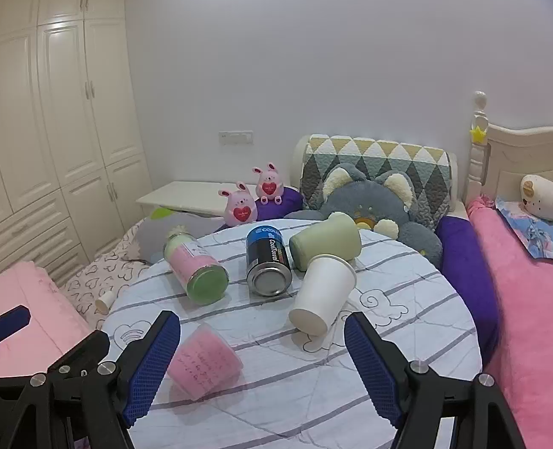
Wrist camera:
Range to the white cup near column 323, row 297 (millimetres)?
302 mm.
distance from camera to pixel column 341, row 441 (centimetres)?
17.9 cm.
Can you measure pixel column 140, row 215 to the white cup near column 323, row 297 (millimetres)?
2121 mm.
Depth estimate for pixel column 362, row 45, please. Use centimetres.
97.5 cm.
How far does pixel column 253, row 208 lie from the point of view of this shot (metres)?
0.894 m.
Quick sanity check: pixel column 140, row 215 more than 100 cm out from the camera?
Yes.
